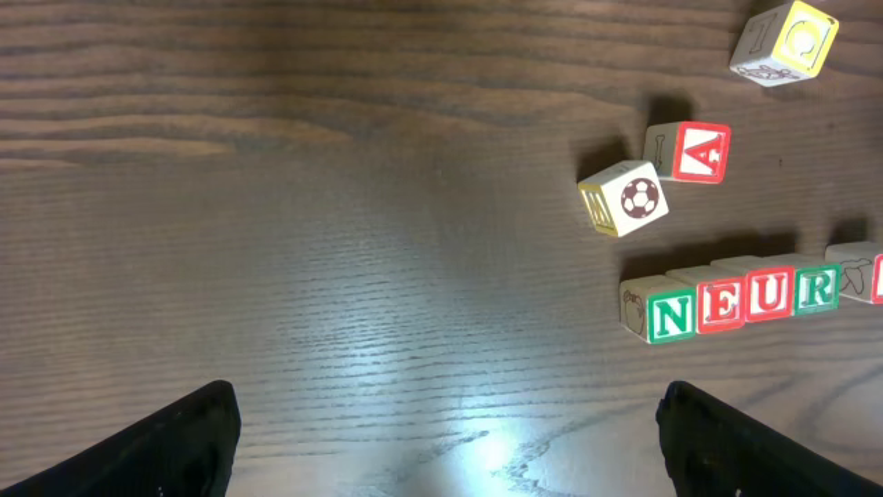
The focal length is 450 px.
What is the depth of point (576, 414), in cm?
28.5
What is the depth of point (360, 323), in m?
0.256
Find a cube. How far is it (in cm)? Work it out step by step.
Position in the image: (787, 40)
Edges: (747, 26), (822, 64)
Size in pixels = √((822 − 747)² + (64 − 26)²) = 84 px
True size ≈ 4.2 cm
Distance from the camera = focal length × true size / size in pixels = 450 × 4.2 / 84 = 22.5 cm
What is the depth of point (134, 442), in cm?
7.0
